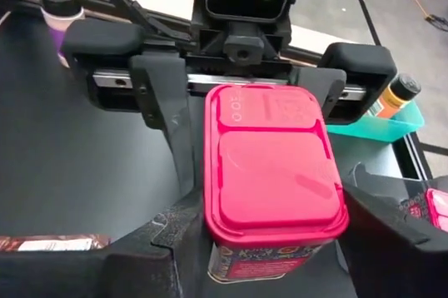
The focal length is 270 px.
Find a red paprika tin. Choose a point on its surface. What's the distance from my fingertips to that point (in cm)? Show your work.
Where the fingertips would meet: at (279, 194), depth ≈ 10.9 cm
Red paprika tin: at (276, 211), depth ≈ 8.2 cm
Forward = object depth - fingertip depth = 8.2 - 10.9 = -2.7 cm
Right of the fingertips ≈ -0.4 cm
Down from the fingertips ≈ 0.0 cm
Distance = √(forward² + right² + down²) = √((-2.7)² + (-0.4)² + 0.0²) = 2.7 cm
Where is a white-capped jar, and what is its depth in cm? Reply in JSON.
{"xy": [61, 19], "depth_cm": 35.0}
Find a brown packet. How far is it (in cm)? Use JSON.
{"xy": [83, 241], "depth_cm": 29.0}
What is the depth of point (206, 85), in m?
0.161
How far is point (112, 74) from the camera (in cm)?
15.3
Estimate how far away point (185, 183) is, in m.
0.125
